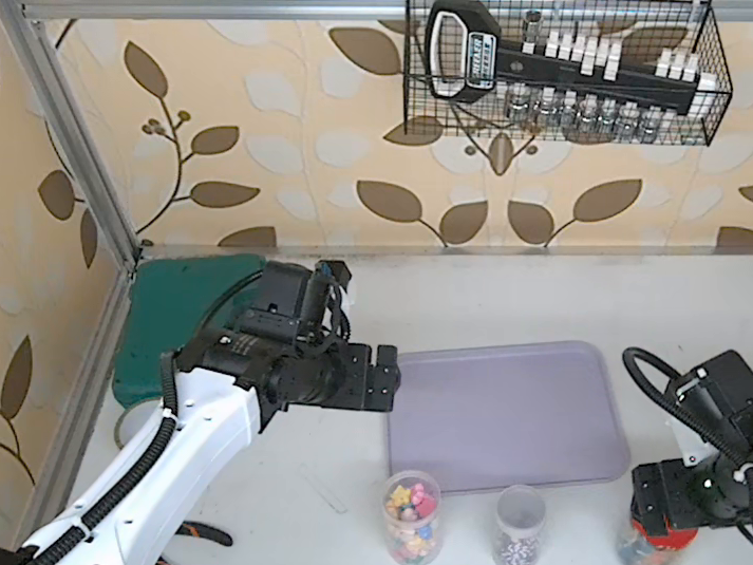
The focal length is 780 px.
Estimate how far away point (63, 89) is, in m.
1.032
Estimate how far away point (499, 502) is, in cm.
82.9
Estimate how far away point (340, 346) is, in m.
0.730
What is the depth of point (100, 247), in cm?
120.7
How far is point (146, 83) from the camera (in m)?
1.040
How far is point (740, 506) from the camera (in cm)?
66.3
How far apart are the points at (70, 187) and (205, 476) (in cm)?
76.3
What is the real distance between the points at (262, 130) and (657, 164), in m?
0.571
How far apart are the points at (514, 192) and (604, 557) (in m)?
0.553
